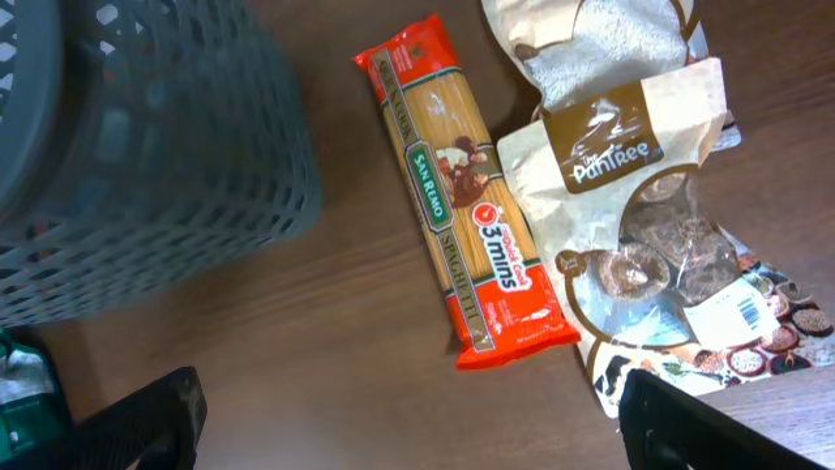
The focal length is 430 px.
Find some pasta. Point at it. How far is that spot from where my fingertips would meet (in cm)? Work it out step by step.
Where the fingertips would meet: at (412, 389), depth ≈ 9.5 cm
Pasta: at (470, 222), depth ≈ 34.3 cm
Forward = object depth - fingertip depth = 34.3 - 9.5 = 24.8 cm
Right of the fingertips ≈ 4.6 cm
Down from the fingertips ≈ -4.4 cm
Total distance = √(forward² + right² + down²) = √(24.8² + 4.6² + (-4.4)²) = 25.6 cm
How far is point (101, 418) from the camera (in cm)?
6.9
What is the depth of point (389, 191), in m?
0.41
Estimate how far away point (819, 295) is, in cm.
28.9
